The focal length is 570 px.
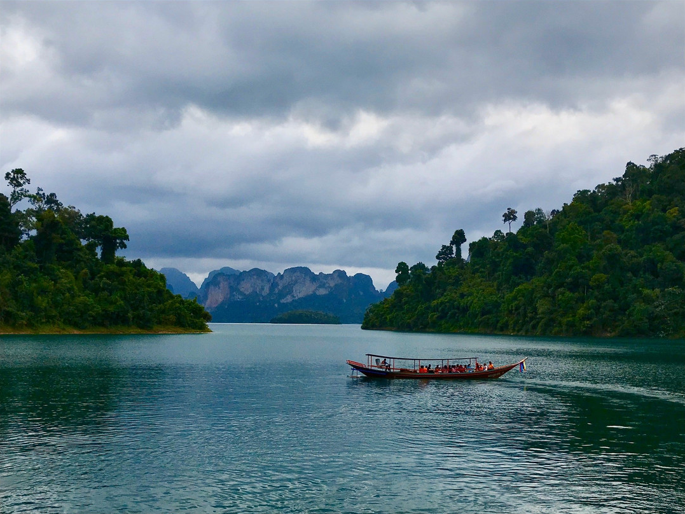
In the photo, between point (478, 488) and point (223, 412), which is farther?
point (223, 412)

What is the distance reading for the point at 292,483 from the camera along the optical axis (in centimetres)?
3170

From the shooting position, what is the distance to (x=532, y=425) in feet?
160

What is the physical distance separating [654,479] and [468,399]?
3089 cm

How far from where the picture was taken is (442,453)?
38.6 meters

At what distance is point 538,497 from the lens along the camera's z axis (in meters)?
30.0

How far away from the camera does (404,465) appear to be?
3565cm

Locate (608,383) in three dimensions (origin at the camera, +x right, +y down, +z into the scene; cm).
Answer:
(3536, 1693, 7641)

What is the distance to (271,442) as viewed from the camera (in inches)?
1625

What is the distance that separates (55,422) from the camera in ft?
151

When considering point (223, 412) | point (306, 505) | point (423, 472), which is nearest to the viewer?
point (306, 505)

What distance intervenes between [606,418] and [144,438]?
39.7m

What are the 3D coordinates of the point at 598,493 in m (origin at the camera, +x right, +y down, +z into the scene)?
(13.62, 12.64, 30.59)

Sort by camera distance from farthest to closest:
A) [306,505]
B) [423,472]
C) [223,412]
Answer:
[223,412] > [423,472] > [306,505]

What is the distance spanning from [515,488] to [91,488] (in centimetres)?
2264

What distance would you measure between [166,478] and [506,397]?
4453cm

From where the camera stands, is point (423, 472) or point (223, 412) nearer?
point (423, 472)

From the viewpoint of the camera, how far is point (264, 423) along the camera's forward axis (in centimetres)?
4796

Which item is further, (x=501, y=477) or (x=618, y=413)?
(x=618, y=413)

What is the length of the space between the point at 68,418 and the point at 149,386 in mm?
21356

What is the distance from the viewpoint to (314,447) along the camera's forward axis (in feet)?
131

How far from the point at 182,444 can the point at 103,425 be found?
9757mm

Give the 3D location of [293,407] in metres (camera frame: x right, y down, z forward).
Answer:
(-4.80, 14.78, 56.31)
